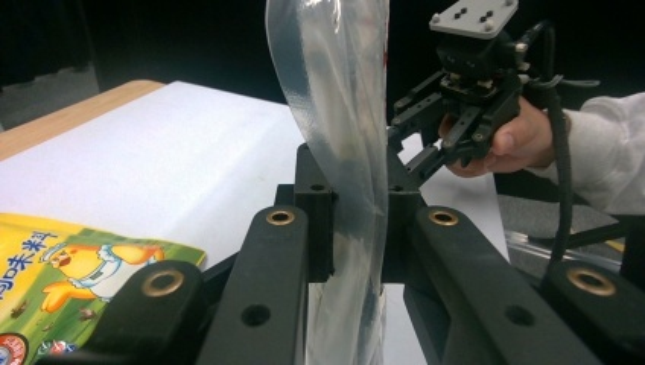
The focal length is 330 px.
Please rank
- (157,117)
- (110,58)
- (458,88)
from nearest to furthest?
(458,88)
(157,117)
(110,58)

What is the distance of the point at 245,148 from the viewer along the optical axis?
40.6 cm

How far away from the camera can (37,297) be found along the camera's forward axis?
0.202 meters

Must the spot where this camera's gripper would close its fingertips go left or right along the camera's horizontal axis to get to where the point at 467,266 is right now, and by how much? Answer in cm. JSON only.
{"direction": "right", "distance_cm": 2.2}

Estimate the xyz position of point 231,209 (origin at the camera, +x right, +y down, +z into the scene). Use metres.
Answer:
(-0.087, 0.025, 0.317)

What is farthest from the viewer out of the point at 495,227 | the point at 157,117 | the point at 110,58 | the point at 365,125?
the point at 110,58

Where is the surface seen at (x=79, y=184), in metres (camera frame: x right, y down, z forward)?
(-0.236, 0.002, 0.318)

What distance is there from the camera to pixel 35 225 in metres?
0.250

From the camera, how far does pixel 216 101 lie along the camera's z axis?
0.502m

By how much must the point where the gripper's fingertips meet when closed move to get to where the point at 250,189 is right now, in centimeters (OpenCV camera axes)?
(-8.0, 1.1, 23.6)

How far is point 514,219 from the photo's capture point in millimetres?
1353

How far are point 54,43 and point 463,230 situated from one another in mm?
2699

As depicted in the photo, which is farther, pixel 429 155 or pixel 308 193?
pixel 429 155

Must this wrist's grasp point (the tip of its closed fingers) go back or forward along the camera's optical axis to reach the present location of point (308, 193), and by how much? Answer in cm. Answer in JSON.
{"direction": "back", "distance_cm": 2.4}

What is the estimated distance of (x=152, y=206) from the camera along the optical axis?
306mm

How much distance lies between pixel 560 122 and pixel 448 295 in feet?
0.905

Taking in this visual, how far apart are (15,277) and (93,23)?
127.2cm

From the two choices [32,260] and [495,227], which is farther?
[495,227]

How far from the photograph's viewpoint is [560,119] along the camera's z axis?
0.266m

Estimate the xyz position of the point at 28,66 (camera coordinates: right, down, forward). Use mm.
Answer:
(-1715, -681, 1910)

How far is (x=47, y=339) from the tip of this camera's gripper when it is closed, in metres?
0.197

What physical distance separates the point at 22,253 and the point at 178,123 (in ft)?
0.804

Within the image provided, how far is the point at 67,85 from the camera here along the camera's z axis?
6.475 feet

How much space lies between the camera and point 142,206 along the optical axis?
305 millimetres

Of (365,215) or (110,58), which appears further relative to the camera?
(110,58)

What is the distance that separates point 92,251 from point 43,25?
2453 millimetres

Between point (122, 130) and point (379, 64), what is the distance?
422 mm
